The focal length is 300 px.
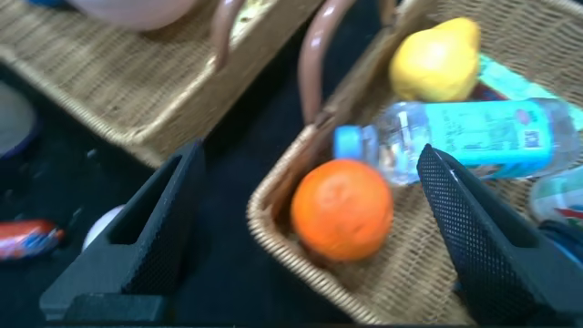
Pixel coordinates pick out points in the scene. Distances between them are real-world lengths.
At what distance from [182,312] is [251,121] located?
17.8 cm

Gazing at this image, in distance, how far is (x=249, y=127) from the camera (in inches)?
11.45

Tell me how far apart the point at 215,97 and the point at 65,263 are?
0.192 m

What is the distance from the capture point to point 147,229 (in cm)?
8.0

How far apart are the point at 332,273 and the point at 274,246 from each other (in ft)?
0.253

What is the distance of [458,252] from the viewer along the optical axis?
0.094 metres

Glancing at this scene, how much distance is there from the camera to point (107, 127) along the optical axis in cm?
21.6

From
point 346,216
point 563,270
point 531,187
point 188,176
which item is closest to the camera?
point 563,270

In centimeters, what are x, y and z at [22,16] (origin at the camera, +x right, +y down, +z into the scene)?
(-30.3, -17.0, 33.2)

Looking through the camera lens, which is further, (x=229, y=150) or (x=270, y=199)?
(x=229, y=150)

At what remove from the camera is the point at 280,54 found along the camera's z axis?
317mm

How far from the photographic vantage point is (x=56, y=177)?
277 mm

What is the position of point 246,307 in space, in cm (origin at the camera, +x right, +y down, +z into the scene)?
(-3.5, 11.3, 23.7)

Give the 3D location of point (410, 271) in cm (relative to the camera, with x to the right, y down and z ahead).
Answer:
(9.7, 8.5, 23.7)

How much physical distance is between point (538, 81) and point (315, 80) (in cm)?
25.0

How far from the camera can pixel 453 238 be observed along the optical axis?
0.097 m

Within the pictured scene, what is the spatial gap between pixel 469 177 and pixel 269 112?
0.221 metres

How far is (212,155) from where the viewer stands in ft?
0.924

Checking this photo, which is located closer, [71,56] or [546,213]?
[546,213]

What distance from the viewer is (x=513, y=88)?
259mm

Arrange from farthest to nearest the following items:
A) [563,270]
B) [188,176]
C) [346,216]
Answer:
[346,216]
[188,176]
[563,270]

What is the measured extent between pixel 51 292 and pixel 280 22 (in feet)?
0.899

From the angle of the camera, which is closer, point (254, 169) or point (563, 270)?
point (563, 270)
